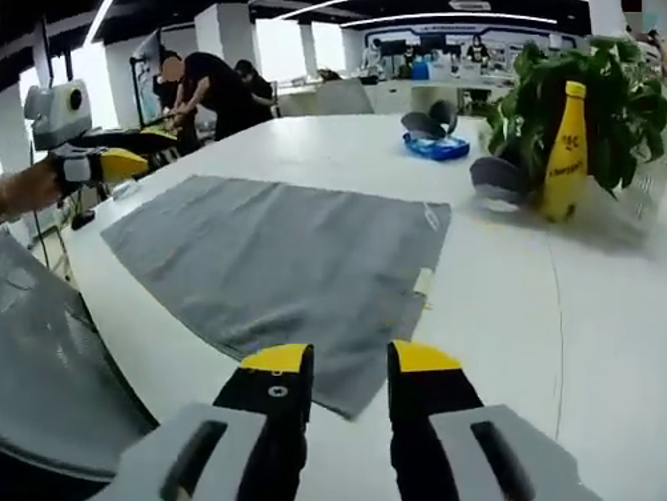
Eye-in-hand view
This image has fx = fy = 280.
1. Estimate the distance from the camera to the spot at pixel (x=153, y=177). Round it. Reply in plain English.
The camera is 83 centimetres from the spot at pixel (x=153, y=177).
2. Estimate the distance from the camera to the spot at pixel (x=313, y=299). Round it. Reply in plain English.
The camera is 29 centimetres from the spot at pixel (x=313, y=299).
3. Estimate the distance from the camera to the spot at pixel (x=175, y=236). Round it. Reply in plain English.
The camera is 45 centimetres from the spot at pixel (x=175, y=236).
